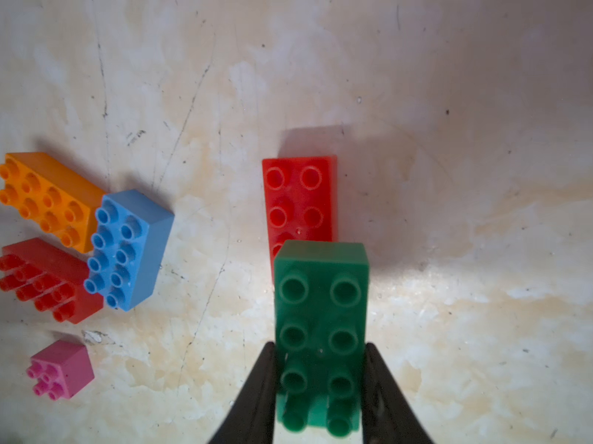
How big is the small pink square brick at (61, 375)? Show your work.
Physical size ≈ 4.3 cm
Opposite edges: (50, 345), (70, 397)
Size in the image = √((70 − 50)² + (397 − 345)²) = 56 px
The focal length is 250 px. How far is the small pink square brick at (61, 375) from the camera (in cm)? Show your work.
Distance from the camera = focal length × physical size / size in the image = 250 × 4.3 / 56 = 19.2 cm
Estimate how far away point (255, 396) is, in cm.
6.4
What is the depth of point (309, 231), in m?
0.113
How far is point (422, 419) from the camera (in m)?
0.150
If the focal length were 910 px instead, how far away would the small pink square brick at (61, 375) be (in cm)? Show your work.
Distance from the camera = focal length × physical size / size in the image = 910 × 4.3 / 56 = 69.9 cm
